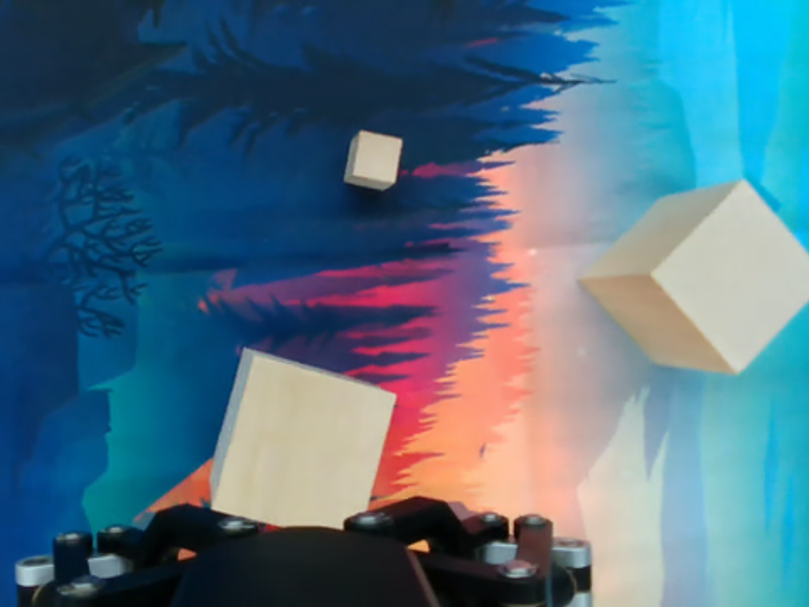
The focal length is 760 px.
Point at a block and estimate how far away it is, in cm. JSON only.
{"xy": [707, 279], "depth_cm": 31.5}
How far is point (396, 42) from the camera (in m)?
0.355
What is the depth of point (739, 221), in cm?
31.7
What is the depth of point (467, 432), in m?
0.364
